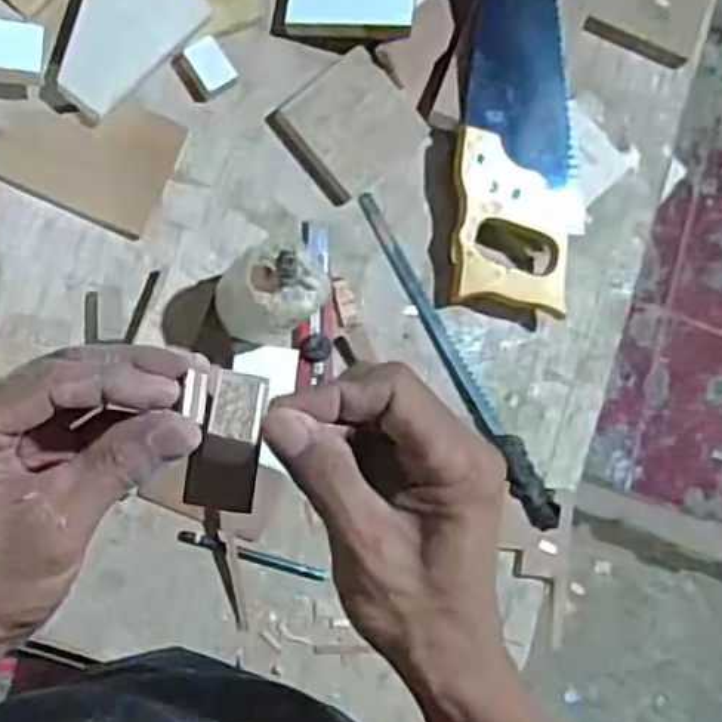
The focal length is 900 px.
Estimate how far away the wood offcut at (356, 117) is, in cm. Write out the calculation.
Edges: (301, 167), (400, 88)
Physical span ≈ 10.4 cm
Span in pixels = √((400 - 301)² + (167 - 88)²) = 127 px
Distance from the camera = focal length × physical span / span in pixels = 900 × 10.4 / 127 = 73.7 cm
